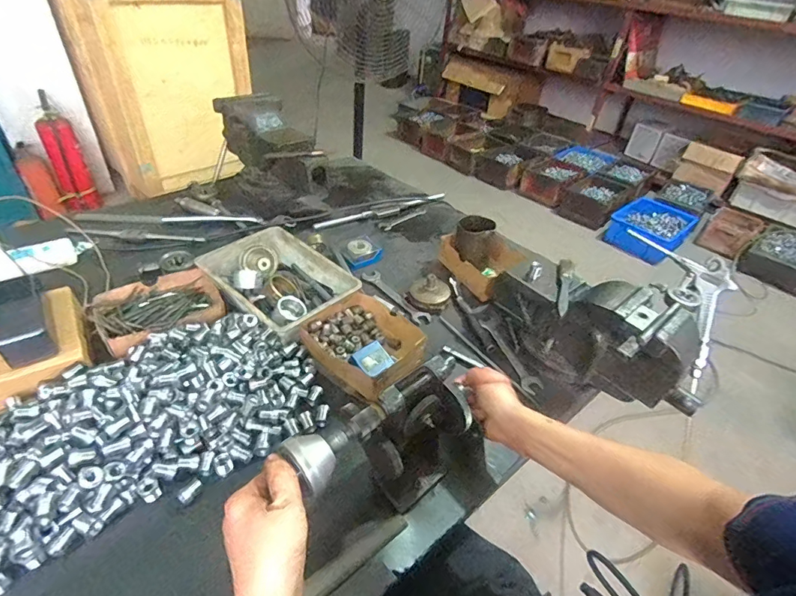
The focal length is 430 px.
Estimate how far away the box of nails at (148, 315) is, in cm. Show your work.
Edge pixels: (95, 330), (215, 284)
Real size parallel to the image plane: about 20.7 cm
Size in pixels = sqrt((215 - 95)^2 + (330 - 284)^2) = 129 px
Depth = focal length * real size / size in pixels = 430 * 20.7 / 129 = 69.0 cm
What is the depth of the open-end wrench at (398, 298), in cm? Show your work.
Edge pixels: (364, 272), (428, 324)
Real size parallel to the image plane: about 15.4 cm
Size in pixels = sqrt((428 - 364)^2 + (324 - 272)^2) = 82 px
Depth = focal length * real size / size in pixels = 430 * 15.4 / 82 = 80.8 cm
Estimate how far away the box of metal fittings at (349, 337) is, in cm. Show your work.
Edge pixels: (308, 319), (376, 402)
Real size parallel to the image plane: about 17.0 cm
Size in pixels = sqrt((376 - 308)^2 + (402 - 319)^2) = 107 px
Depth = focal length * real size / size in pixels = 430 * 17.0 / 107 = 68.3 cm
